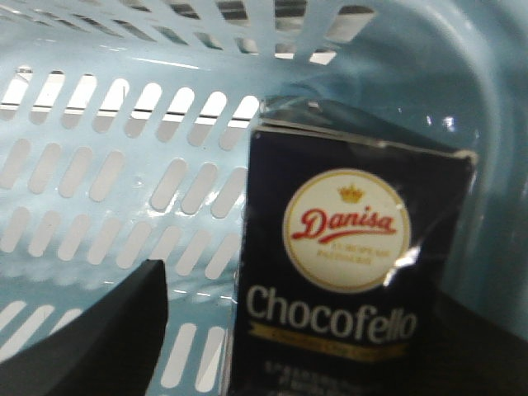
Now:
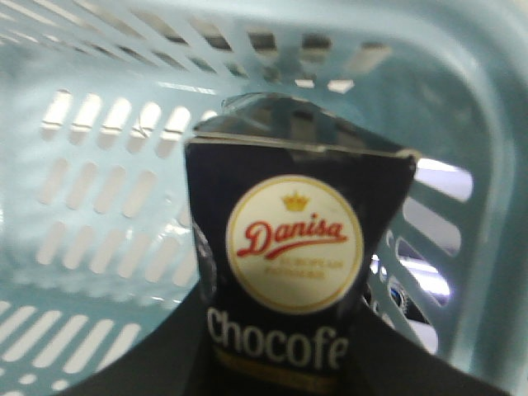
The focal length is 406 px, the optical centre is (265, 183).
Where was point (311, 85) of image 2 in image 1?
[291, 56]
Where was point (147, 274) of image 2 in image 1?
[118, 260]
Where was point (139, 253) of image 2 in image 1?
[109, 239]
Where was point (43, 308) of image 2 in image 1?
[8, 299]
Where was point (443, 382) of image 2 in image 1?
on the gripper
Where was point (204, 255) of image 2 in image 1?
moved
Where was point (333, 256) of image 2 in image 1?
moved
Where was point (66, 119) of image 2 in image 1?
[26, 97]
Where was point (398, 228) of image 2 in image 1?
hidden
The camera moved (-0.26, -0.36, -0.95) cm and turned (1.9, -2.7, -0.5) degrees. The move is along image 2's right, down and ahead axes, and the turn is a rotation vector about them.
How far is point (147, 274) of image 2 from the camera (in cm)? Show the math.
Match in image 1: (118, 260)
Lens distortion: small
With the camera's turn undone = (118, 260) rotated by (-1.9, 2.7, 0.5) degrees = (138, 272)
Parallax in x = 138 - 147 = -9 px, too small to triangulate
Depth: about 25.7 cm
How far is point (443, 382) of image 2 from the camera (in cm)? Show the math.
Match in image 1: it moves with the camera, so can't triangulate
Depth: about 6.2 cm
